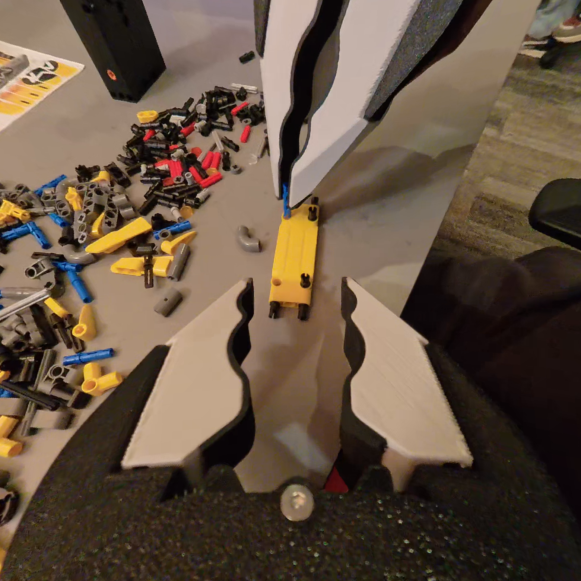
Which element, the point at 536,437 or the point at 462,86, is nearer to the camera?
the point at 536,437

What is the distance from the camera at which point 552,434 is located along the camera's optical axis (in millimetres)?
125

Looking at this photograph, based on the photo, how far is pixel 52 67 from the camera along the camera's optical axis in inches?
12.20

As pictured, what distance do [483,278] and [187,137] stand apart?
0.279 metres

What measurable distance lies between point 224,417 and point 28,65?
0.417m

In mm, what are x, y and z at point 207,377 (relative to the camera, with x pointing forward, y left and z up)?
(81, 22, -24)

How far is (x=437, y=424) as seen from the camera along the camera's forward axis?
0.217 ft

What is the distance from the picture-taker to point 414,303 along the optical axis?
26.0 cm

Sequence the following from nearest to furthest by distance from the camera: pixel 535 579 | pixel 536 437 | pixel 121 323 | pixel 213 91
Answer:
pixel 535 579, pixel 536 437, pixel 121 323, pixel 213 91

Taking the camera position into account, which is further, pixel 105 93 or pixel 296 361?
pixel 105 93

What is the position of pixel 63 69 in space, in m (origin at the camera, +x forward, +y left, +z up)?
(0.308, 0.213, 0.206)

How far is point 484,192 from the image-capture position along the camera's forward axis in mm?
1153

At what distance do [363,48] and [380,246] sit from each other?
9.9 cm

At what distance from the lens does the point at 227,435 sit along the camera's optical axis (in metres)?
0.066

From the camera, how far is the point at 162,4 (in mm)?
366

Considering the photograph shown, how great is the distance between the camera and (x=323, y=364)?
0.510 feet

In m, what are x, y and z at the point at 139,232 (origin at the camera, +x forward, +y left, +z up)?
(0.194, 0.094, 0.034)

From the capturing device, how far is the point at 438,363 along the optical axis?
0.275 feet

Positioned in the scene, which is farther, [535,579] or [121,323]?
[121,323]

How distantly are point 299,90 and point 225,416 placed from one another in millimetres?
148

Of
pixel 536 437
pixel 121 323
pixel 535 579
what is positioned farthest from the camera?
pixel 121 323

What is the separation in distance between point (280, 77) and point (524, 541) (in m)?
0.177

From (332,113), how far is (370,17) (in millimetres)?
33
